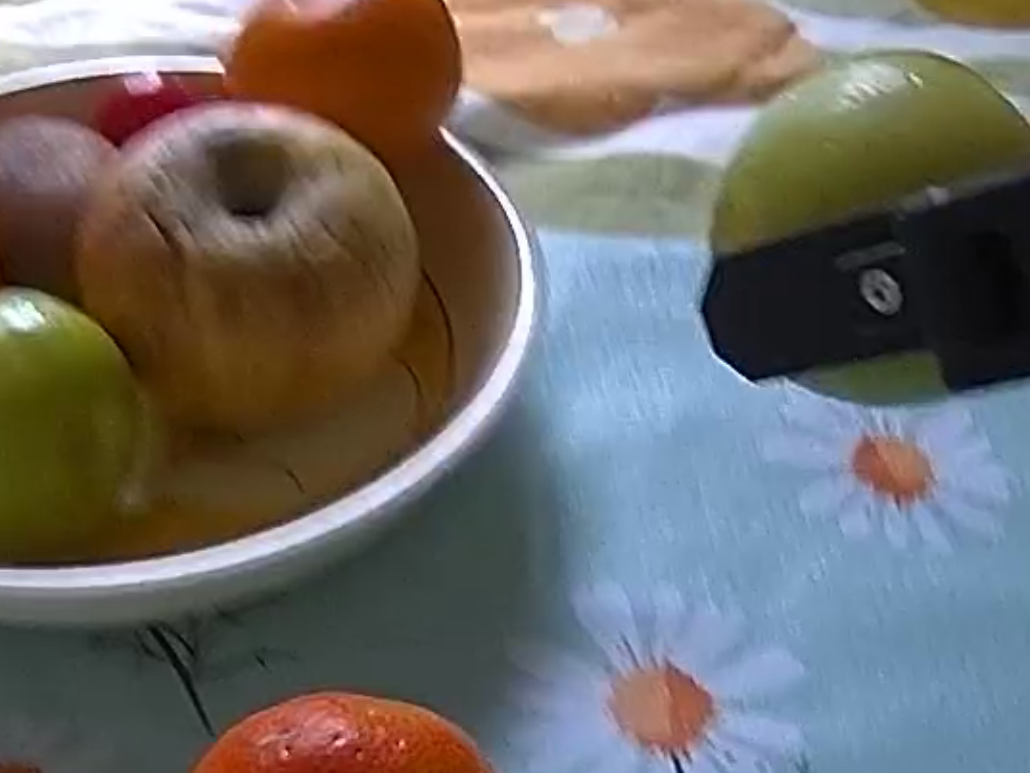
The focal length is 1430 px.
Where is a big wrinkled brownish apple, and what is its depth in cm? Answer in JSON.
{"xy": [246, 259], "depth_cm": 28.4}
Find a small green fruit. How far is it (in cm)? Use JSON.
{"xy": [18, 424], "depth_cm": 27.4}
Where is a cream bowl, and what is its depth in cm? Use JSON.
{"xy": [484, 350], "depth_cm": 32.5}
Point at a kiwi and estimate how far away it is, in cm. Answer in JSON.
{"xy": [27, 177], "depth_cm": 34.3}
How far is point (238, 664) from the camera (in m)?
0.289
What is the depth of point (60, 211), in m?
0.338
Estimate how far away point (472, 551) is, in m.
0.311
